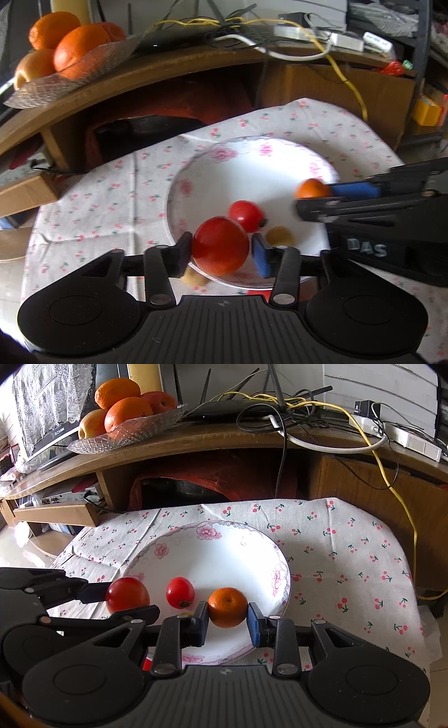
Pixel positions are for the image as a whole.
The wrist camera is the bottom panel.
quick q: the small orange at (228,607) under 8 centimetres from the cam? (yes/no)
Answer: No.
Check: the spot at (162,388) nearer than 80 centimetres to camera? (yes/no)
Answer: Yes.
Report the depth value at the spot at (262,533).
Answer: It's about 23.7 centimetres away.
